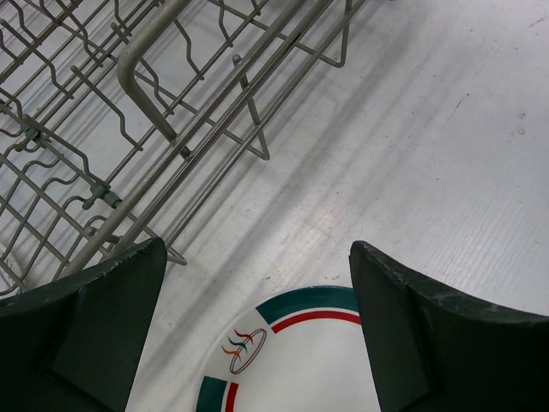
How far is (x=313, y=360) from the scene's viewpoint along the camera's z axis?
26.2cm

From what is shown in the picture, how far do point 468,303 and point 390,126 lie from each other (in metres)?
0.264

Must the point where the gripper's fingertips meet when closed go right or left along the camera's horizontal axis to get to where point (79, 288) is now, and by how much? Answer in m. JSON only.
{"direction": "left", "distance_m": 0.045}

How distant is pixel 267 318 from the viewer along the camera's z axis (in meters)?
0.266

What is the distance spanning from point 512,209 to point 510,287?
6.5cm

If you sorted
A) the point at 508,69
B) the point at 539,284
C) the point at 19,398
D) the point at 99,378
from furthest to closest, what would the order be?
the point at 508,69, the point at 539,284, the point at 99,378, the point at 19,398

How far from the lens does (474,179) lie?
0.288 m

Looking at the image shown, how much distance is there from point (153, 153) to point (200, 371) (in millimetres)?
208

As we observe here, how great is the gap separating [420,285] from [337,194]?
0.215 metres

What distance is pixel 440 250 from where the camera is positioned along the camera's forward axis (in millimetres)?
276

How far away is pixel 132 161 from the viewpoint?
339mm

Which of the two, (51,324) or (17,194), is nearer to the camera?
(51,324)

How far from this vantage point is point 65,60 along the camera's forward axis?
377mm

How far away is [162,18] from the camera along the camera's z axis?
11.6 cm

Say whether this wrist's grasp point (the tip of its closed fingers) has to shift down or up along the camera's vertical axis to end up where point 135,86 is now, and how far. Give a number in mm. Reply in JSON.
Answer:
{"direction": "up", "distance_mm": 62}

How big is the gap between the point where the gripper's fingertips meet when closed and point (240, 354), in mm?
151

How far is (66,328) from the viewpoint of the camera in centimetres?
8.0

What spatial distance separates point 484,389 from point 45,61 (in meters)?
0.469

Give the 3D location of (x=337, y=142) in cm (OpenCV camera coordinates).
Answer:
(6.5, -6.3, 31.7)

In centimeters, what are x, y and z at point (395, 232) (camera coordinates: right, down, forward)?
(10.8, 1.9, 28.6)

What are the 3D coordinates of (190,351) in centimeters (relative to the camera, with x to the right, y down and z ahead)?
(-6.6, 12.0, 28.3)

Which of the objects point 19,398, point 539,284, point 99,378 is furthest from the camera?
point 539,284

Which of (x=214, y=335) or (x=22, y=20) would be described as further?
(x=22, y=20)

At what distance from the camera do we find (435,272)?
0.892 feet

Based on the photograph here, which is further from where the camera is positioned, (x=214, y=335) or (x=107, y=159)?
(x=107, y=159)

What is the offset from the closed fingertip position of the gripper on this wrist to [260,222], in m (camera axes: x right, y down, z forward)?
(-0.002, -0.005, 0.156)

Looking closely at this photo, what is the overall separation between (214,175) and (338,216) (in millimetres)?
123
